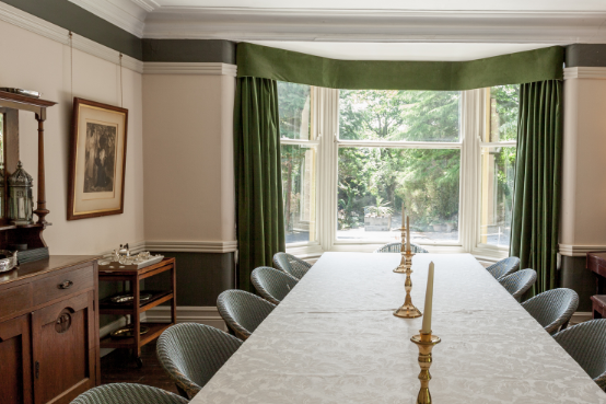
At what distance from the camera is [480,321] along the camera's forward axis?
7.23 ft

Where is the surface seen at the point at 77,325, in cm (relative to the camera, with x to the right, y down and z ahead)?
(-119, 67, 338)

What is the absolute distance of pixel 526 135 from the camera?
4.80 metres

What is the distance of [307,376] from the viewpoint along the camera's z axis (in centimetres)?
168

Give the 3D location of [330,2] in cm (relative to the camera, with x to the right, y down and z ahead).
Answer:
(23, -151, 434)

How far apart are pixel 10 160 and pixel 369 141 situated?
3226 millimetres

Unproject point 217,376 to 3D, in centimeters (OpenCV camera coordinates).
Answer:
(-24, 50, 173)

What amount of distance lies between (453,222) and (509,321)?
3507 millimetres

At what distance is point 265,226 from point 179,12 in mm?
1883

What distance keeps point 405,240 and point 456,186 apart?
2.74 m

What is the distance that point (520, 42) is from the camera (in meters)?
4.49

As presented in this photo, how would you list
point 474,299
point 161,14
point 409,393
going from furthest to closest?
point 161,14
point 474,299
point 409,393

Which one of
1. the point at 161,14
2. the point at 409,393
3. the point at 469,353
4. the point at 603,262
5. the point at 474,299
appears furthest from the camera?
the point at 161,14

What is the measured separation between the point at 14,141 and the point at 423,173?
3548 millimetres

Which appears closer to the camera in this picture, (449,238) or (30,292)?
(30,292)

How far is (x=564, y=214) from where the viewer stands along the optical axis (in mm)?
4517

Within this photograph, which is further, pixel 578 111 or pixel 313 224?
pixel 313 224

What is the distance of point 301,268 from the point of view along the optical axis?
408cm

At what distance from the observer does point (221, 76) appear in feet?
16.3

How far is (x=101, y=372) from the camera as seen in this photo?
3.92 m

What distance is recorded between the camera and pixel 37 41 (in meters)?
3.77

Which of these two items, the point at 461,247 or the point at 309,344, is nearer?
the point at 309,344

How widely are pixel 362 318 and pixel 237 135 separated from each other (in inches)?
121
